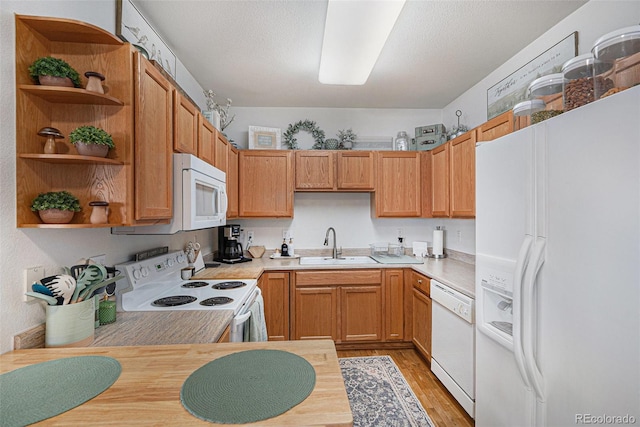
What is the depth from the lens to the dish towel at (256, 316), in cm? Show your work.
Edges: (257, 294), (263, 341)
True size across the view ≈ 31.8 cm
Size in pixels = sqrt((263 - 257)^2 + (341 - 294)^2) = 47 px
Focal length ≈ 290 px
Distance from the camera = focal length * true size / size in pixels = 290 * 31.8 / 47 = 196.2 cm
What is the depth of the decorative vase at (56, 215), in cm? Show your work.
Edges: (38, 216), (74, 216)
True size across the view ≈ 13.9 cm
Size in pixels = 74 - 38 = 36 px
Distance from the camera = focal length * true size / size in pixels = 290 * 13.9 / 36 = 112.0 cm
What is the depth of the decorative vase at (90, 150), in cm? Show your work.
Edges: (75, 147), (109, 151)
True size across the view ≈ 13.7 cm
Size in pixels = sqrt((109 - 75)^2 + (151 - 147)^2) = 34 px
Distance from the camera = focal length * true size / size in pixels = 290 * 13.7 / 34 = 116.9 cm
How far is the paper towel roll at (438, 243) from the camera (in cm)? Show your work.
Edges: (438, 228), (437, 257)
True size across the view ≈ 32.4 cm
Size in pixels = sqrt((438 - 437)^2 + (257 - 228)^2) = 29 px
Distance from the camera = focal length * true size / size in pixels = 290 * 32.4 / 29 = 324.0 cm
